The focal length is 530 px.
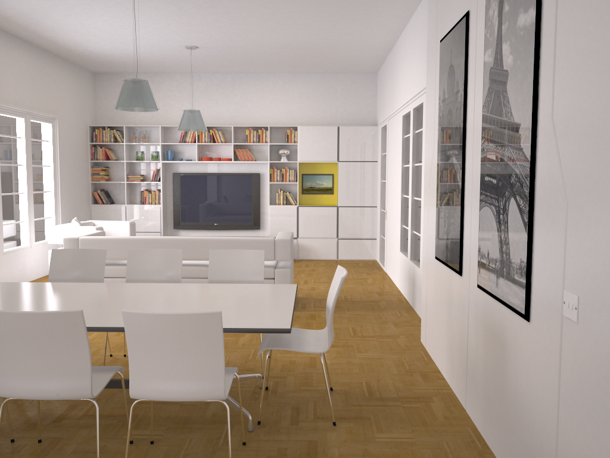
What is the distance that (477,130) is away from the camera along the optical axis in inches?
131

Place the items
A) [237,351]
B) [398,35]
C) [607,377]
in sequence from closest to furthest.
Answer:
[607,377]
[237,351]
[398,35]

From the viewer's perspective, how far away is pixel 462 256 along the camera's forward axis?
3.63m

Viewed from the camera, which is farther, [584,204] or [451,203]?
[451,203]

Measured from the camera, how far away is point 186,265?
6.11 m

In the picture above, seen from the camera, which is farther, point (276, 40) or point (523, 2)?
point (276, 40)

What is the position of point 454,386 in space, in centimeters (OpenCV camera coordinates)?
(108, 122, 383)

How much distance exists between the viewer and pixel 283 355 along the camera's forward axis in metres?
4.62

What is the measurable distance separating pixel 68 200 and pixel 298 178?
4.00 metres

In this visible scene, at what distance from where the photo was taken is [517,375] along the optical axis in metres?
2.65

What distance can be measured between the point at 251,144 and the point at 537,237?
7.73 meters

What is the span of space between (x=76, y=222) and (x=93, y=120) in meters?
3.16

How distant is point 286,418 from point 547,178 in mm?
2176

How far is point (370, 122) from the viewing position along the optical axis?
10.0 metres

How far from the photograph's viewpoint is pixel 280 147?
10.0 meters

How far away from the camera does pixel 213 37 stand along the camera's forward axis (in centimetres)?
742

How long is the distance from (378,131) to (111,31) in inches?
184

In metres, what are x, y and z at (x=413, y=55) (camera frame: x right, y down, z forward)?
(1.30, -1.96, 6.37)

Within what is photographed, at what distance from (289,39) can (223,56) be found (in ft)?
5.26

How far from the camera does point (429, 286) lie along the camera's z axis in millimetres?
4674

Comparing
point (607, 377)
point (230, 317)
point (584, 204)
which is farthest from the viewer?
point (230, 317)

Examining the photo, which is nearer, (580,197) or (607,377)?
(607,377)

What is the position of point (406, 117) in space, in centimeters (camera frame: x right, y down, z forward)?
(136, -134, 706)
